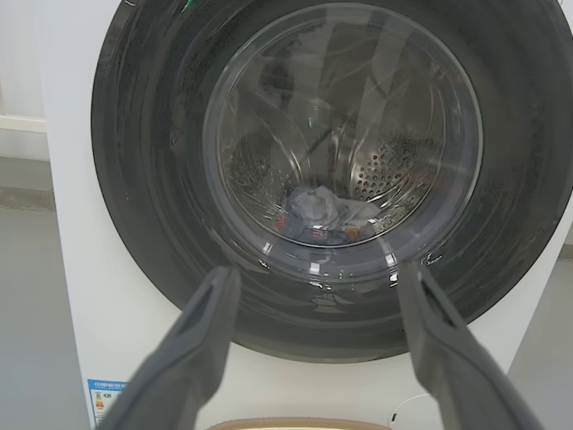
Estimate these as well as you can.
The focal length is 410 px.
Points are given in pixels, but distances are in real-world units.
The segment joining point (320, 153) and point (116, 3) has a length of twenty-three centimetres.
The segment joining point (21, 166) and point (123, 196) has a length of ninety-three centimetres.
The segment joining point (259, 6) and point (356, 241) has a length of twenty-seven centimetres.
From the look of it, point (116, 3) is thirty-four centimetres from the camera.
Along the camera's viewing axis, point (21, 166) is one hundred twelve centimetres out.
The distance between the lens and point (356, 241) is forty-eight centimetres.
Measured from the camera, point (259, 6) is thirty-four centimetres away.
